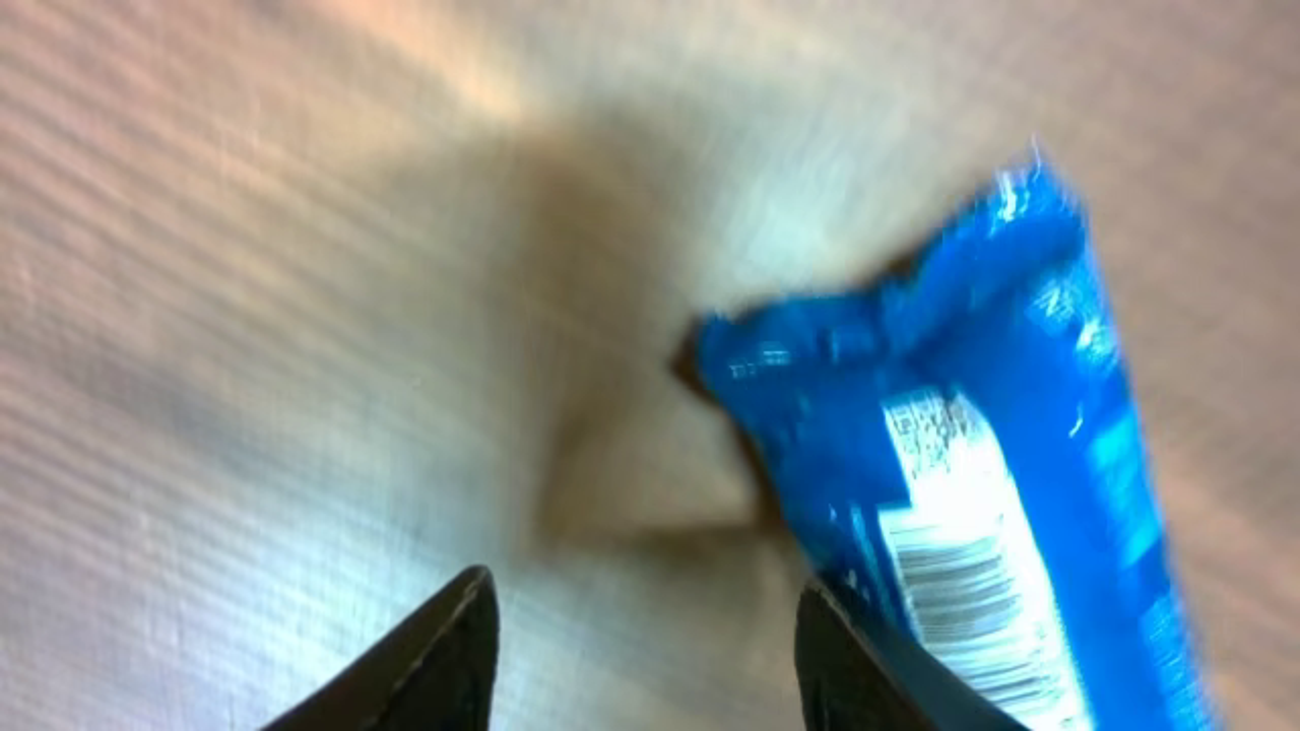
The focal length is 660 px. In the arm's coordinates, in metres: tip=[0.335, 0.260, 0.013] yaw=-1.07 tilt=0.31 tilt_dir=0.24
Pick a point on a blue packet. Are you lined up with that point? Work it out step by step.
Blue packet: at (976, 468)
Spot straight below the gripper: (633, 545)
Gap right in the picture ≈ 0.049 m
Gap up in the picture ≈ 0.020 m
Picture right, in the arm's axes = (cos(yaw), sin(yaw)) = (cos(-1.07), sin(-1.07)) = (0.480, -0.877)
Picture up, in the arm's axes = (-sin(yaw), cos(yaw)) = (0.877, 0.480)
Move = gap right × picture right + gap up × picture up = 0.049 × (0.480, -0.877) + 0.020 × (0.877, 0.480) = (0.041, -0.033) m
Goal = tip + move = (0.335, 0.260) + (0.041, -0.033) = (0.376, 0.227) m
Length of the move = √(0.041² + (-0.033)²) = 0.053 m
Lined up (within 0.02 m)? 0.053 ≥ 0.02, so no
